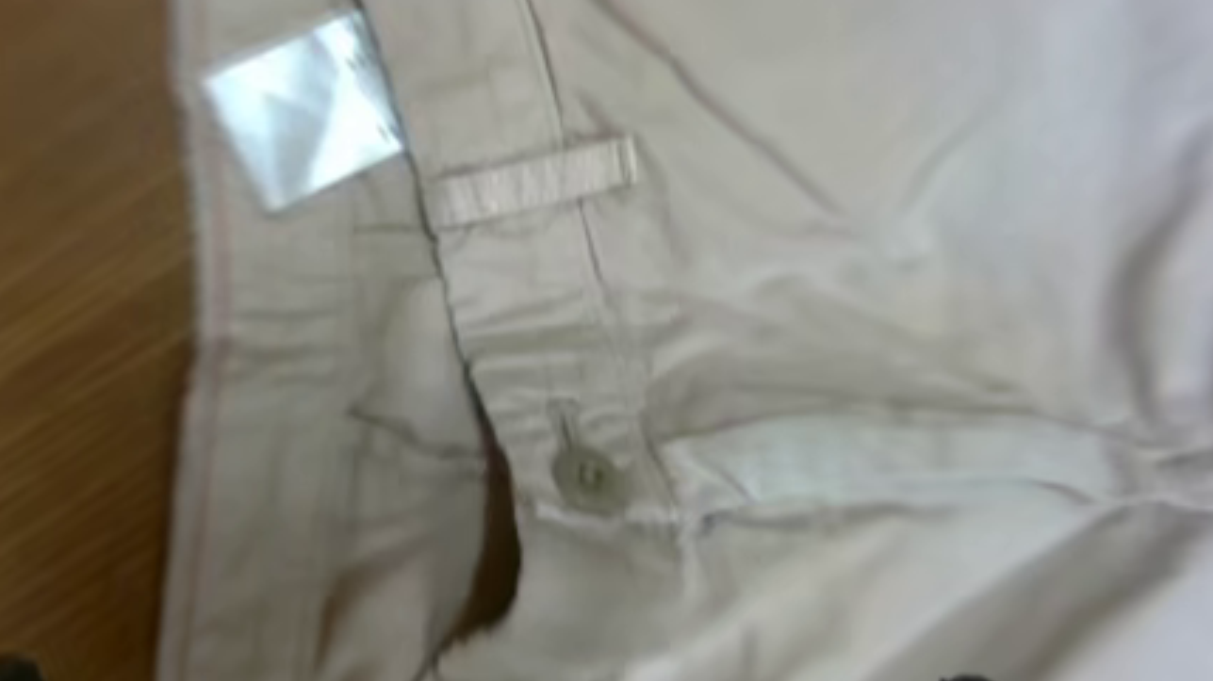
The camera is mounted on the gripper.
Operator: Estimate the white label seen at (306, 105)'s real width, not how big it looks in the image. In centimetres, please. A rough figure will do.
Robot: 4
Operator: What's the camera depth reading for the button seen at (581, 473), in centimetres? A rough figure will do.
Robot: 25
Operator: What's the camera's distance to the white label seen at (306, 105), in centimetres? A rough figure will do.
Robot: 24
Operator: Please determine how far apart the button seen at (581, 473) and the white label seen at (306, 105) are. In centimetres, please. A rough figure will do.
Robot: 12
